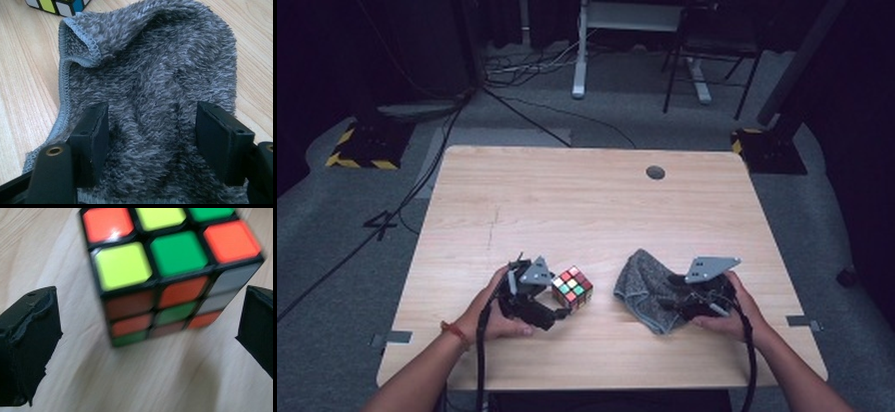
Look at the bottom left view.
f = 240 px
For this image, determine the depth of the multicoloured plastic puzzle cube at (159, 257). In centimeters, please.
approximately 7.7 cm
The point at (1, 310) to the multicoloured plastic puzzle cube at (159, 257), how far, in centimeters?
approximately 9.7 cm
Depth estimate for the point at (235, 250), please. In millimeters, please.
approximately 78 mm
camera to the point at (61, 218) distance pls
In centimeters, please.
approximately 15.8 cm
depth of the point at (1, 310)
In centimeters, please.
approximately 12.7 cm
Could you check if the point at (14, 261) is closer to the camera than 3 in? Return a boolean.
false
